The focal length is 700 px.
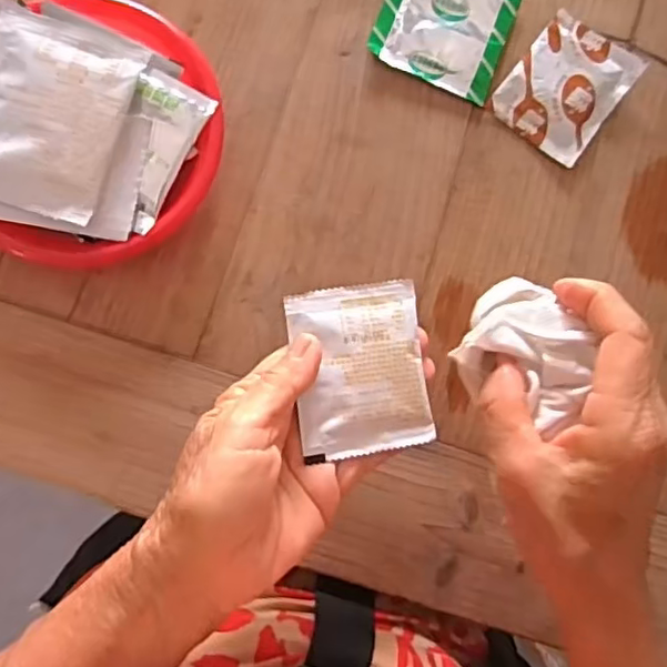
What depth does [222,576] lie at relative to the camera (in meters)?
0.29

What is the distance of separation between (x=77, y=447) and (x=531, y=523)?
23.0cm

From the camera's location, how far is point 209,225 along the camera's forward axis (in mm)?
381

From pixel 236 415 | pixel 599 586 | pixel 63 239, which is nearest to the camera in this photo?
pixel 599 586

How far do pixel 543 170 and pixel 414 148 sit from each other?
75 millimetres

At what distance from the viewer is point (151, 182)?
0.36 m

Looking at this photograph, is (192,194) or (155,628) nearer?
(155,628)

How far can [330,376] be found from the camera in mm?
330

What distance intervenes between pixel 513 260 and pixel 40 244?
0.830ft

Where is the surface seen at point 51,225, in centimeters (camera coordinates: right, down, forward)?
(-14.1, -5.5, 34.8)

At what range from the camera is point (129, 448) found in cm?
37.3

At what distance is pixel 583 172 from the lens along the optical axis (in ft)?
1.29

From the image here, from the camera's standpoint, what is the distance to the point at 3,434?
0.37 metres

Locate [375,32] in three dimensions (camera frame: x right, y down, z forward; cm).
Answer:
(2.4, -17.4, 38.8)

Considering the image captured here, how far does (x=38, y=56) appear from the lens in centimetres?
34.1

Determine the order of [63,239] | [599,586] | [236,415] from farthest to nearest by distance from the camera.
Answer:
[63,239] > [236,415] > [599,586]

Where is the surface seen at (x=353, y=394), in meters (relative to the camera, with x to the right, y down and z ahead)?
(0.009, 0.027, 0.332)

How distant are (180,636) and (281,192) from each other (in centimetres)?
22.0

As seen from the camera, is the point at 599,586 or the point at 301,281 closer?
the point at 599,586

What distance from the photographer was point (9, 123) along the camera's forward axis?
34.4 cm

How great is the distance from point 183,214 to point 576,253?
0.715 ft

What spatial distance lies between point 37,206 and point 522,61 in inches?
10.87

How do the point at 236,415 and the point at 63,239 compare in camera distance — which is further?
the point at 63,239
